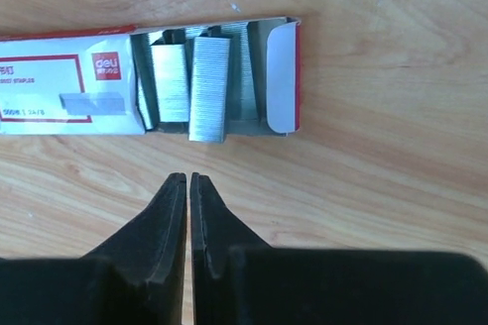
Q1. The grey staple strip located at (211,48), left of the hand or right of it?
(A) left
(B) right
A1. B

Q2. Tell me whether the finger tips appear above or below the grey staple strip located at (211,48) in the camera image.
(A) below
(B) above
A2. A

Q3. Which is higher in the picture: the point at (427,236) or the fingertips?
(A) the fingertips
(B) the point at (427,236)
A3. A

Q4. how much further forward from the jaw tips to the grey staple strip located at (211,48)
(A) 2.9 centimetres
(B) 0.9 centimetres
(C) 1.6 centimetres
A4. A

